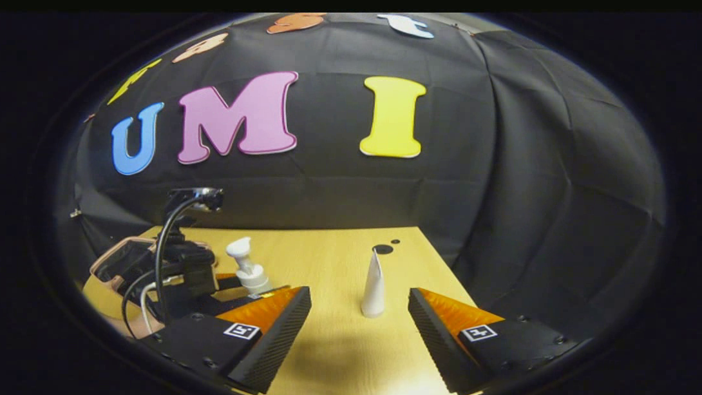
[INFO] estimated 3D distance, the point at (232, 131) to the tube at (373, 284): 50.1cm
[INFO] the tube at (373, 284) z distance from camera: 25.9cm
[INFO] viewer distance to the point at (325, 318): 28.5cm
